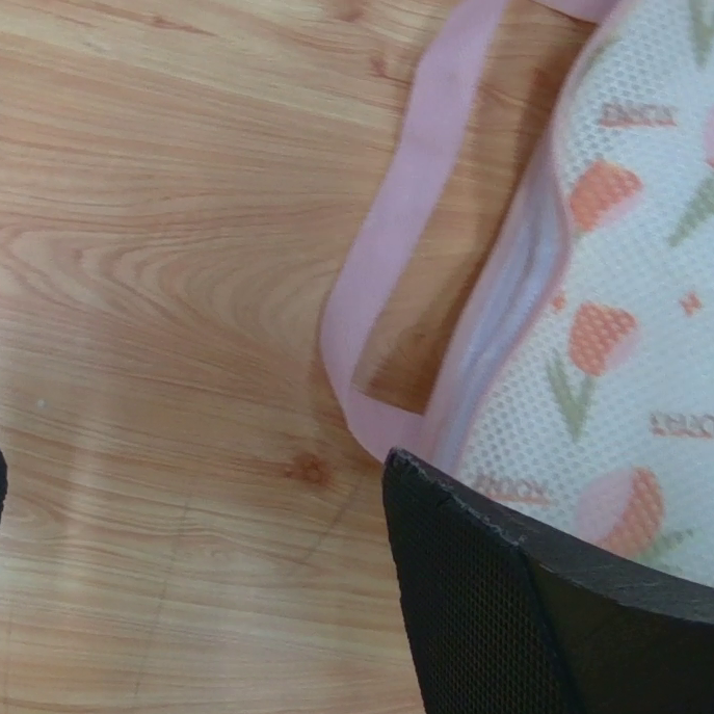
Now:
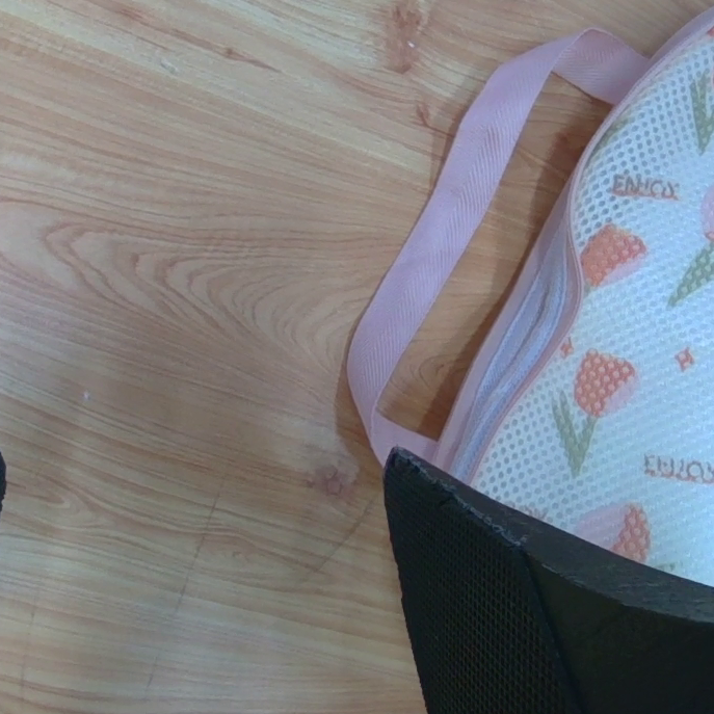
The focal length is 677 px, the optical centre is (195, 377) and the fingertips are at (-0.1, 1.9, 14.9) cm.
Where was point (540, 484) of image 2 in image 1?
[538, 454]
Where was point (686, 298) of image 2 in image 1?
[689, 236]
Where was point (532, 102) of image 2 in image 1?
[491, 35]
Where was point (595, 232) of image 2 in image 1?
[583, 170]
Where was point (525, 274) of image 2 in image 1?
[508, 227]
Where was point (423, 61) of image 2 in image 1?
[374, 5]
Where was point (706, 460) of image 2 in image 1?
out of view
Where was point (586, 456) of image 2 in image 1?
[586, 420]
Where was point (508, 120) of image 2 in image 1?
[467, 58]
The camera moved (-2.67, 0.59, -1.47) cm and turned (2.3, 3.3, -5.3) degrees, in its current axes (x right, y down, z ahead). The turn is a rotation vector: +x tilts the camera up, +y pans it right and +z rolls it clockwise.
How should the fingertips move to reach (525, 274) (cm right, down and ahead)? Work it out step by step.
Match in image 1: (508, 227)
Lens distortion: small
With the camera's turn undone = (508, 227) rotated by (-2.3, -3.3, 5.3) degrees = (471, 285)
Disparity in x = 471 - 525 = -54 px
Pixels from centre = 471 - 195 = 276 px
Depth = (focal length * move right - pixels from centre * move ahead) / disparity = (677 * (-2.67) - 276 * (-1.47)) / (-54) = (-1807.59 - (-405.72)) / (-54) = -1401.87 / (-54) = 26.0 cm
Right of the camera = (x - centre x) * depth / focal length = (525 - 195) * 26.0 / 677 = 12.7 cm
Down from the camera = (y - centre y) * depth / focal length = (274 - 377) * 26.0 / 677 = -4.0 cm
Offset = (right, down, depth) - fingertips = (12.7, -4.0, 26.0) - (-0.1, 1.9, 14.9) = (12.8, -5.9, 11.1) cm
Between the fingers? no
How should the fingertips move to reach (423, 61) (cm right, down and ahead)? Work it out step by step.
Match in image 1: (374, 5)
Lens distortion: small
With the camera's turn undone = (374, 5) rotated by (-2.3, -3.3, 5.3) degrees = (361, 60)
Disparity in x = 361 - 423 = -62 px
Pixels from centre = 361 - 195 = 166 px
Depth = (focal length * move right - pixels from centre * move ahead) / disparity = (677 * (-2.67) - 166 * (-1.47)) / (-62) = (-1807.59 - (-244.02)) / (-62) = -1563.57 / (-62) = 25.2 cm
Right of the camera = (x - centre x) * depth / focal length = (423 - 195) * 25.2 / 677 = 8.5 cm
Down from the camera = (y - centre y) * depth / focal length = (61 - 377) * 25.2 / 677 = -11.8 cm
Offset = (right, down, depth) - fingertips = (8.5, -11.8, 25.2) - (-0.1, 1.9, 14.9) = (8.6, -13.7, 10.3) cm
Between the fingers? no
